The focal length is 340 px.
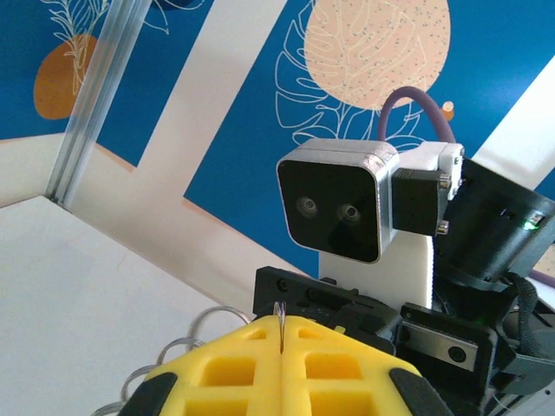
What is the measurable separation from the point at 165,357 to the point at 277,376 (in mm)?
514

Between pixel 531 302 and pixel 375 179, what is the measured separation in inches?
6.17

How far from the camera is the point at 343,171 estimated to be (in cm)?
11.6

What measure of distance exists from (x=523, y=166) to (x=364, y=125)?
0.285m

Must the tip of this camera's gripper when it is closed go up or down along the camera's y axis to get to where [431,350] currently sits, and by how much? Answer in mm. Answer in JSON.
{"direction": "down", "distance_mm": 20}

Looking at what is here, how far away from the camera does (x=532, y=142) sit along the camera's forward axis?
22.70 inches

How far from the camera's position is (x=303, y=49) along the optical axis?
0.587 m

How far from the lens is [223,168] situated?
66.6cm

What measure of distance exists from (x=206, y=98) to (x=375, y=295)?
0.569m

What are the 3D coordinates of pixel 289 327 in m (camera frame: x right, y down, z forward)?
(0.003, 0.029, 0.083)

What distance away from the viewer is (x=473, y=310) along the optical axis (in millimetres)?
207

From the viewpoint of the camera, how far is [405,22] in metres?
0.554

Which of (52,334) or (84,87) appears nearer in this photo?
(52,334)

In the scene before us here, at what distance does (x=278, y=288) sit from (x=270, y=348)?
8.6 cm

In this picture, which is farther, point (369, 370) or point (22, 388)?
point (22, 388)

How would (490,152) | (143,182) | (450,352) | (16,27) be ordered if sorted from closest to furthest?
(450,352), (16,27), (490,152), (143,182)

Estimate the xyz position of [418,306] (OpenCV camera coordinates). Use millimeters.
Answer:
(57, 40, 138)

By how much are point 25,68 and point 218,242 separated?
42.8cm

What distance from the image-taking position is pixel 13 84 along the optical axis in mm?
488

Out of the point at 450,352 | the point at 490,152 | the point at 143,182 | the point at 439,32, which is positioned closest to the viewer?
the point at 450,352

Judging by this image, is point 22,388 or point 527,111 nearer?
point 22,388

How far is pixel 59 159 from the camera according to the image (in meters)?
0.674

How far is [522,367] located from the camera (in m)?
0.194

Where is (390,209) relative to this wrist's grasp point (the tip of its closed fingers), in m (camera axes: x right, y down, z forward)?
(0.039, -0.034, 0.029)

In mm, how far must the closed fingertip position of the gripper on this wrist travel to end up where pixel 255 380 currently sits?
32

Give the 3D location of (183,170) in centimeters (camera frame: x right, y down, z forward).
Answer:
(-18.8, -7.4, 67.8)

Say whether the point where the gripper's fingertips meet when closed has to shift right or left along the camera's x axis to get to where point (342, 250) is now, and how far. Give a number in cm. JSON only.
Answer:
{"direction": "right", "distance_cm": 2.4}
